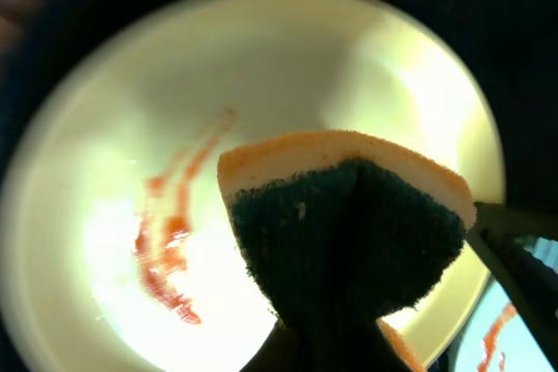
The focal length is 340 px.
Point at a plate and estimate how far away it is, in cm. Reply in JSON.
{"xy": [255, 70], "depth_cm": 12.2}
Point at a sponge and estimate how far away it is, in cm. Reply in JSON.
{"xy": [351, 212], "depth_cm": 6.6}
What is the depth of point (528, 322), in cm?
13.0
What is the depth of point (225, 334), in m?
0.146
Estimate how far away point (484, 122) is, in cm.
15.4
